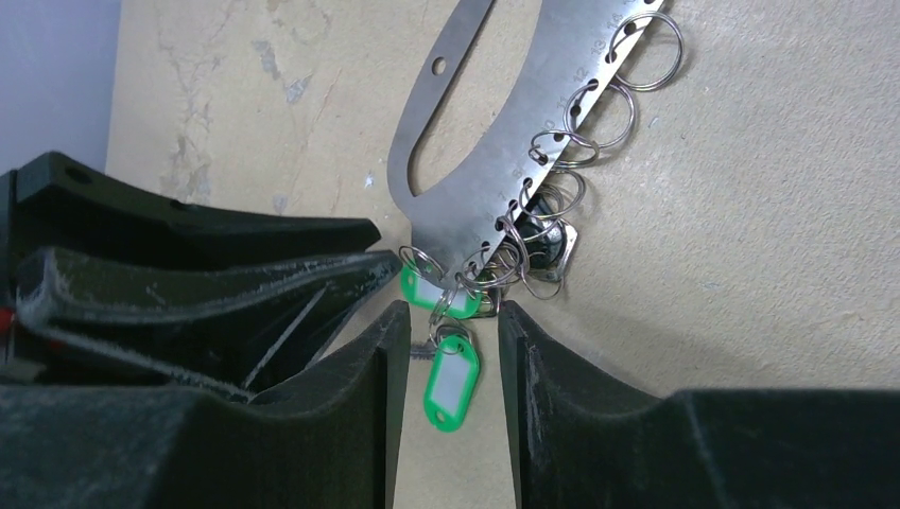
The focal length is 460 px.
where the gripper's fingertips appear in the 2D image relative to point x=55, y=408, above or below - Above.
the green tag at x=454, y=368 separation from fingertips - 2 in.
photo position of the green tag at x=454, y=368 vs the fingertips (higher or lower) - Lower.
